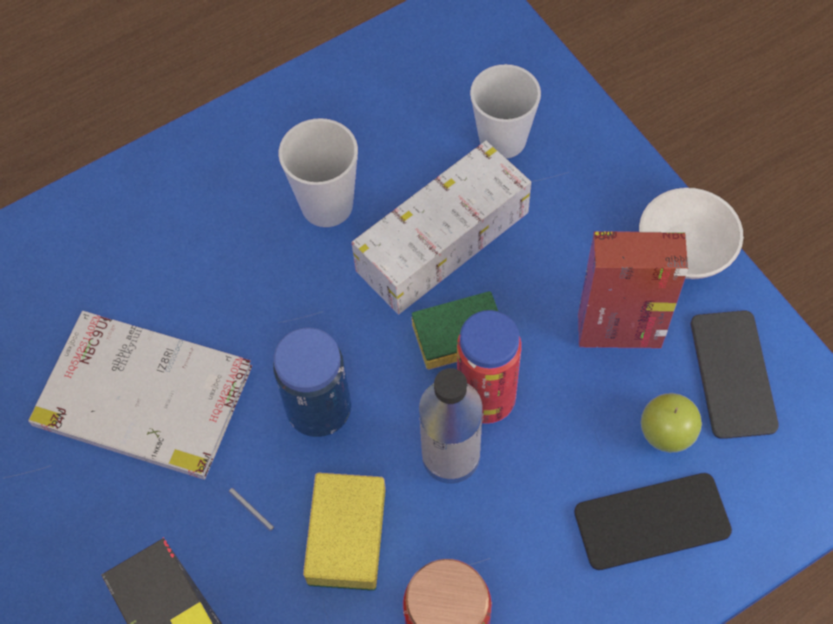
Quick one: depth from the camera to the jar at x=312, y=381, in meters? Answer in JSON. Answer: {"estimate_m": 1.24}
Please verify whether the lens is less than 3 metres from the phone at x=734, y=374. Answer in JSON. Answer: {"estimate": true}
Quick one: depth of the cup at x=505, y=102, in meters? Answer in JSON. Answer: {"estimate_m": 1.50}
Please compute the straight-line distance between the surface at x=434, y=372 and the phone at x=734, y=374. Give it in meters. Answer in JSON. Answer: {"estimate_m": 0.32}
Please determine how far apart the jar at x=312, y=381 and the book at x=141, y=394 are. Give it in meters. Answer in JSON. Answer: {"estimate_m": 0.23}
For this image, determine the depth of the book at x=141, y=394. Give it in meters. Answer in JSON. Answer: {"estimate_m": 1.37}
